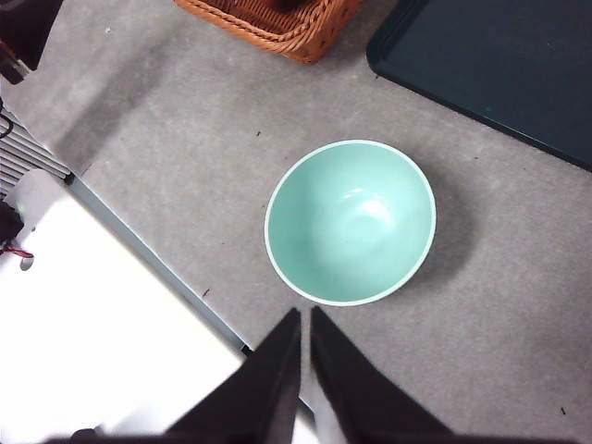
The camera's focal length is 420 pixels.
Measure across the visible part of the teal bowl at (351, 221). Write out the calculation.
Real size ≈ 12.3 cm
Edge pixels: (265, 222), (435, 222)
Apparent size = 435 - 265 = 170 px
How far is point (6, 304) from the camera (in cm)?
44.6
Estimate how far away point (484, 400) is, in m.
0.271
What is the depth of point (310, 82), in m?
0.402
